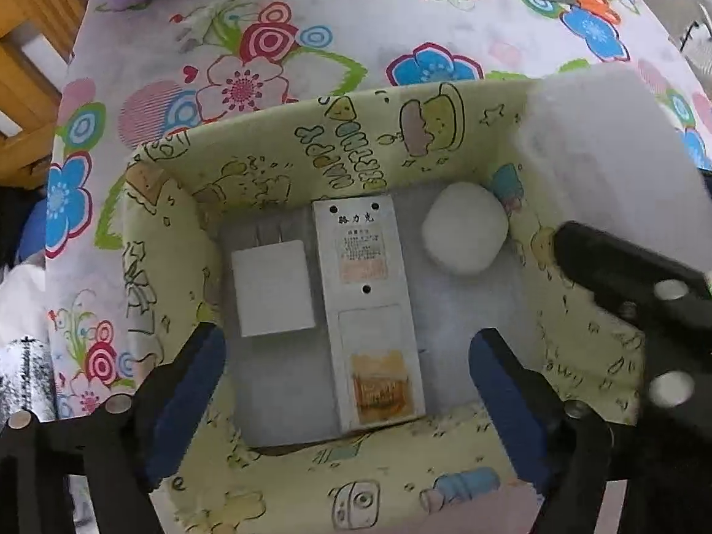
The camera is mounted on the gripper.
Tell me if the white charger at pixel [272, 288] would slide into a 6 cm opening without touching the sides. yes
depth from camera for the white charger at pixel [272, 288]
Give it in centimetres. 18.6 cm
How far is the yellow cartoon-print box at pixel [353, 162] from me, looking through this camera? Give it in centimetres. 17.8 cm
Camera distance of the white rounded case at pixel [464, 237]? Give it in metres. 0.199 m
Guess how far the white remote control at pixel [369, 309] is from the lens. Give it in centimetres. 18.6 cm
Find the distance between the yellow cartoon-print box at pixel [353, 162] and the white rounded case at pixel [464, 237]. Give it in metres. 0.074 m
